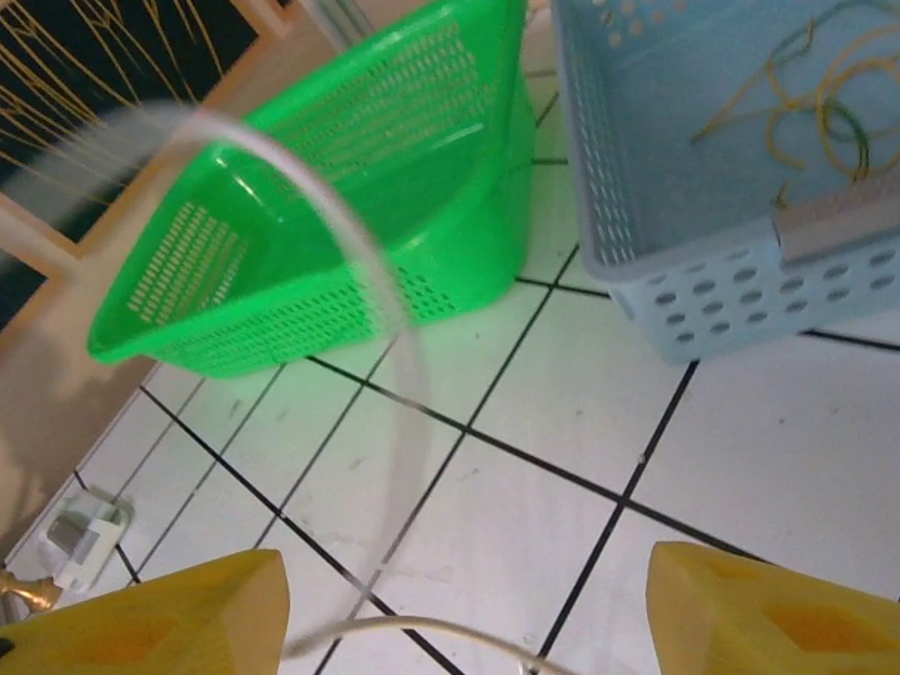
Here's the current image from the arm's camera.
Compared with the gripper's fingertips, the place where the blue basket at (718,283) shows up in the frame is higher.
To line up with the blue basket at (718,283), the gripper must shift right.
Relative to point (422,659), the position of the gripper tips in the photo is higher.
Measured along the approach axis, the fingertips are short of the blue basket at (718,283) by 0.144 metres.
